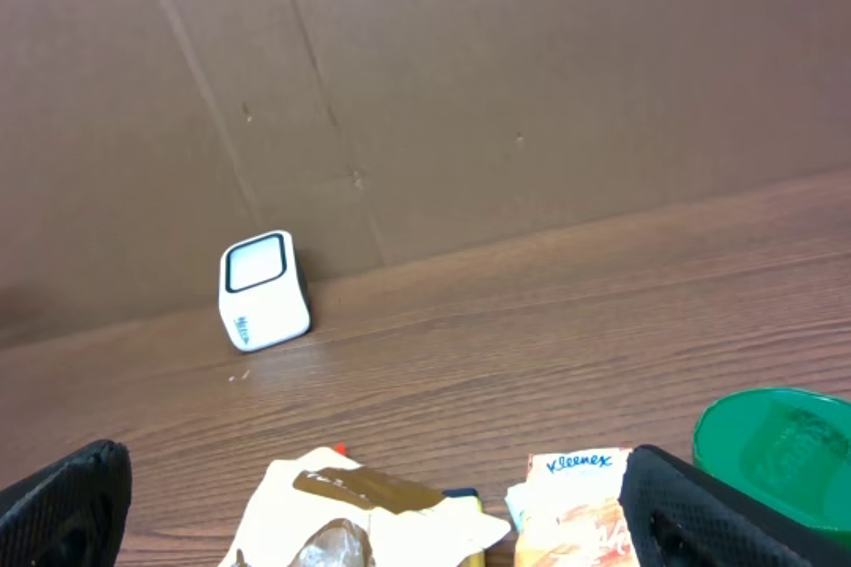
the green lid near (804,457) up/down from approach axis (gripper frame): 5.5 centimeters down
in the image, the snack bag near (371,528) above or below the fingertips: Below
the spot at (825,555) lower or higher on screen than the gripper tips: Lower
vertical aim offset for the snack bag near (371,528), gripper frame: 14.2 centimeters down
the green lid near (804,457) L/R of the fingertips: Right
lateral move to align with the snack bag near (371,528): 0.5 centimeters left
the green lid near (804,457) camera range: 17.2 centimeters
